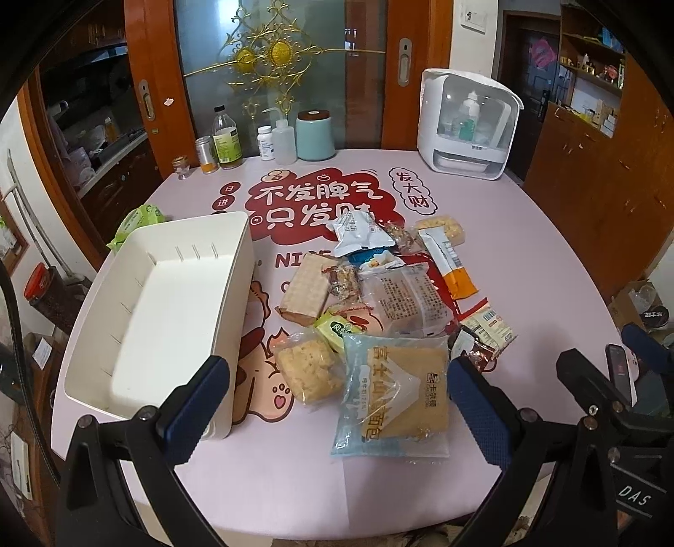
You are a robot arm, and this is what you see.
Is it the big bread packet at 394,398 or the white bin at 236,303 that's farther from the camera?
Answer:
the white bin
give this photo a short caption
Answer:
packaged snacks beside an empty white bin
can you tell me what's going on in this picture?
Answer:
an open black gripper with blue pads is over a pale pink table that has a pile of packaged snacks, an empty white bin and some bottles at the back.
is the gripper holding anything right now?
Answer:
nothing, the jaws are open
